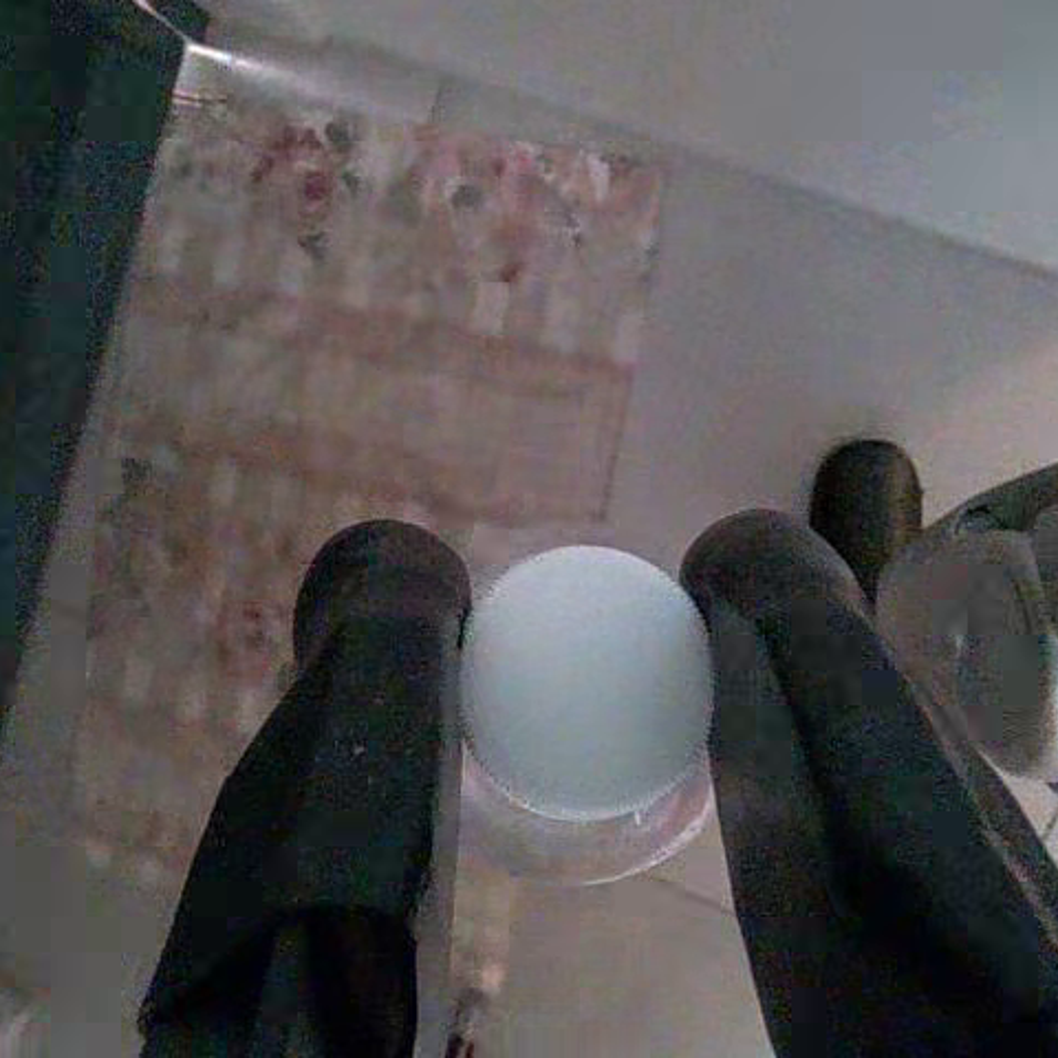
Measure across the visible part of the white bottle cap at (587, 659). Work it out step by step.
True span ≈ 2.7 cm
Endpoints: (587, 547), (587, 821)
Span in pixels = 821 - 547 = 274 px
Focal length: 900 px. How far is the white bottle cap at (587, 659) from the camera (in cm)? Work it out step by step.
Distance from the camera = focal length · true span / span in pixels = 900 · 2.7 / 274 = 8.9 cm
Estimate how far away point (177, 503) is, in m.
0.704
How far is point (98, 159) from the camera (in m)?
0.633
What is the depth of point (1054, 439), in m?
0.597
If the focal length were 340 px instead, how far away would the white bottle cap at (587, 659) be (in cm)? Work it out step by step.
Distance from the camera = focal length · true span / span in pixels = 340 · 2.7 / 274 = 3.4 cm
